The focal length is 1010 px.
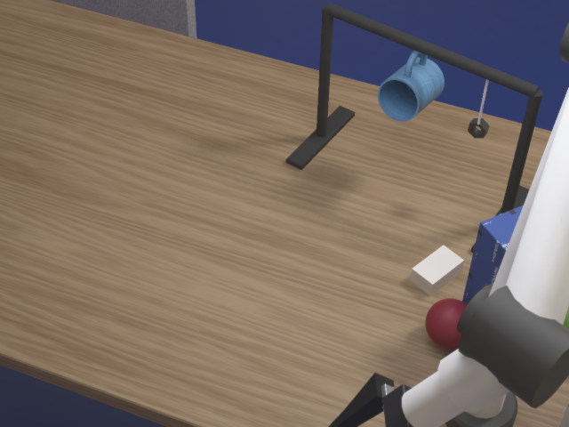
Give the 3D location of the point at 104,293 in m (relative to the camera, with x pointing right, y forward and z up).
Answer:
(-0.253, 1.414, -0.112)

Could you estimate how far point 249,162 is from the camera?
63.06 inches

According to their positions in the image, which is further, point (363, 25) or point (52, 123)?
point (52, 123)

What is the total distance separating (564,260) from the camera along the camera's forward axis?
2.722 ft

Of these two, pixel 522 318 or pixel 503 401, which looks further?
pixel 503 401

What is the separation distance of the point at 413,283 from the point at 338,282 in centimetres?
10.8

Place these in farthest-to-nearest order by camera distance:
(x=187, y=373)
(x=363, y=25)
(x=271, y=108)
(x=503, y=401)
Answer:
(x=271, y=108), (x=363, y=25), (x=187, y=373), (x=503, y=401)

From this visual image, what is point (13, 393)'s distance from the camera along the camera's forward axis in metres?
2.33

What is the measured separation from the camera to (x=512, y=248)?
1068 mm

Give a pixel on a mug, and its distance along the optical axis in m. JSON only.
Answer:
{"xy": [420, 81], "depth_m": 1.421}

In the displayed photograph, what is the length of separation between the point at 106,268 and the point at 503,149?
663 mm

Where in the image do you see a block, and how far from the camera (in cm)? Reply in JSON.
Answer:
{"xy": [436, 270], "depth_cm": 141.7}

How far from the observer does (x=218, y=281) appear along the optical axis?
4.697 ft

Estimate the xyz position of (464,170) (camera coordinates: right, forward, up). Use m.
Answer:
(0.285, 1.596, 0.068)

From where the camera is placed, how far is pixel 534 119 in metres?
1.36

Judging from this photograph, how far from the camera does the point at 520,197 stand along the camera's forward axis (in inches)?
60.64

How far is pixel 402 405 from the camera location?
0.89 m

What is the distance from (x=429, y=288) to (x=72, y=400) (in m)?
1.19

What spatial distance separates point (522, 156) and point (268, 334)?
431 mm
